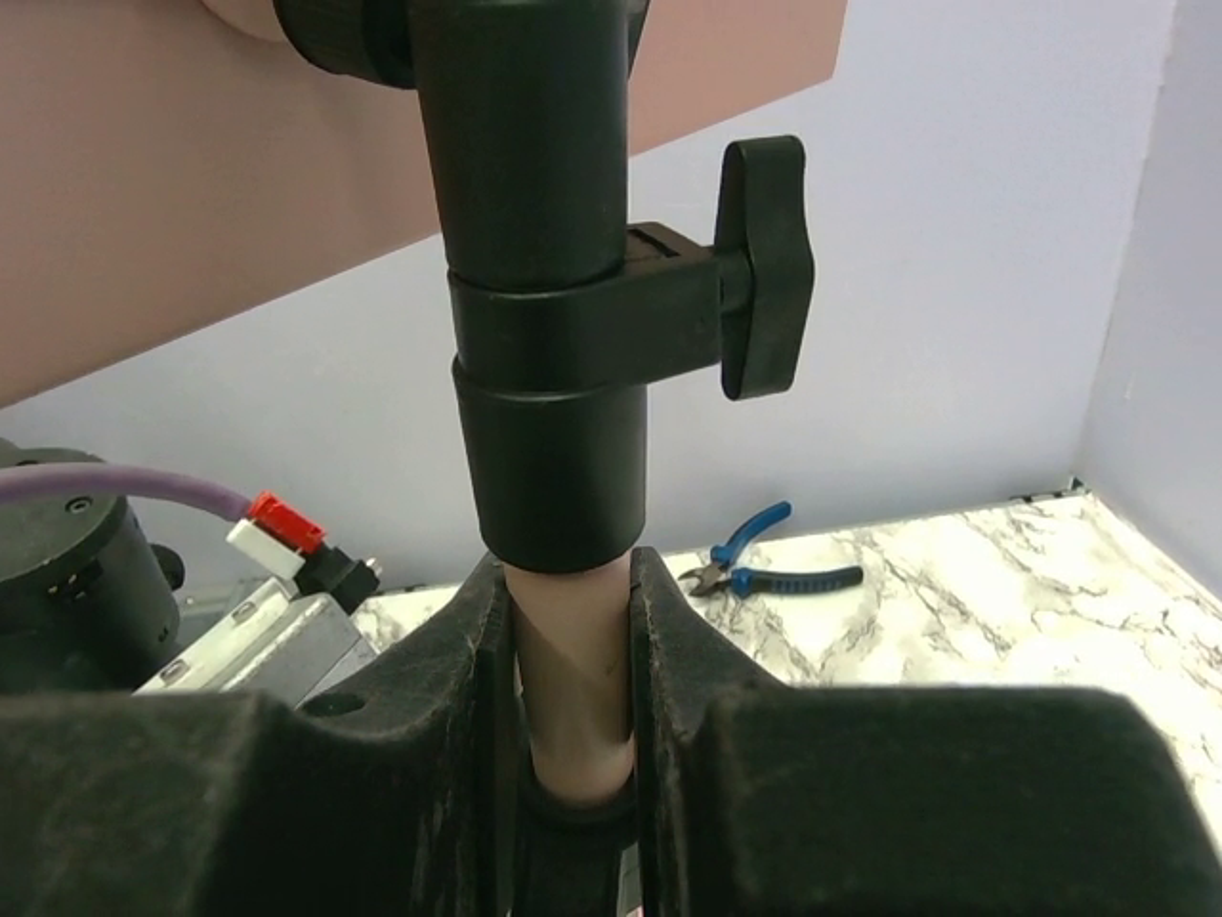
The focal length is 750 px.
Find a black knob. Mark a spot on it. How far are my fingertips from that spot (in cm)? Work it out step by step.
Where the fingertips would meet: pixel (587, 562), depth ≈ 14.9 cm
Black knob: pixel (760, 243), depth ≈ 10.8 cm
Forward = object depth − fingertip depth = 10.8 − 14.9 = -4.1 cm
Right of the fingertips ≈ 2.7 cm
Down from the fingertips ≈ -5.1 cm
Total distance = √(forward² + right² + down²) = √((-4.1)² + 2.7² + (-5.1)²) = 7.1 cm
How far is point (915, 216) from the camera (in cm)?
59.5
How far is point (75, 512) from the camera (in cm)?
20.3
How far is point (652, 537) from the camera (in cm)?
73.7
